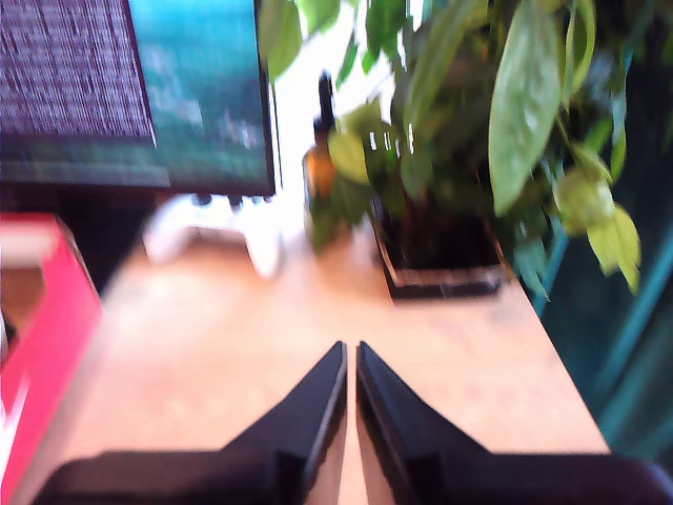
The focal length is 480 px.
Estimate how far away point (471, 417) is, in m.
0.410
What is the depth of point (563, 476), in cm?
5.4
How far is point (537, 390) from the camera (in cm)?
43.1
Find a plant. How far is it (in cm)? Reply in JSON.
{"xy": [494, 126], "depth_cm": 31.0}
